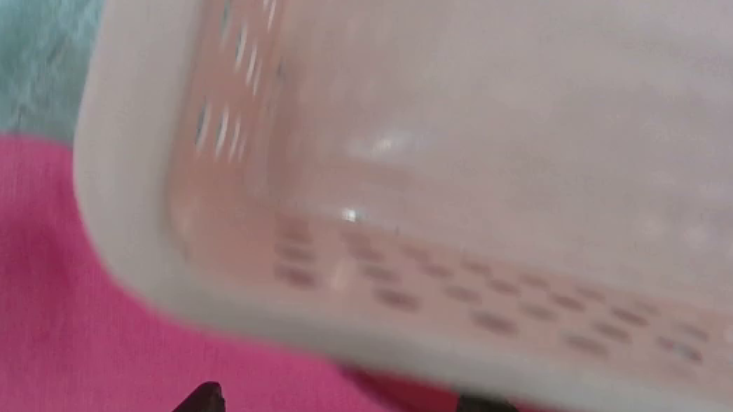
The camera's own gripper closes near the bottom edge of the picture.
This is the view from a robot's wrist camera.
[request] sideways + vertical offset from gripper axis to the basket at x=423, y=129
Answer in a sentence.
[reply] To line the gripper up with the basket, it should move 0.022 m to the right and 0.029 m up.
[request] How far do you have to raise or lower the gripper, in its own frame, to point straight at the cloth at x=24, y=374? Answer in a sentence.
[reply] The gripper's vertical error to the cloth at x=24, y=374, expressed in its own frame, is 0.028 m down.
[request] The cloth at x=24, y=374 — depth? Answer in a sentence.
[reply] The picture puts the cloth at a depth of 0.141 m.
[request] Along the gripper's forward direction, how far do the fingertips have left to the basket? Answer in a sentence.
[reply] Along the tool axis, the basket sits beyond the tool tip by 0.068 m.
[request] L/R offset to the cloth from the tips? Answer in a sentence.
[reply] I need to move sideways to line up with the cloth, and the move is 0.081 m to the left.
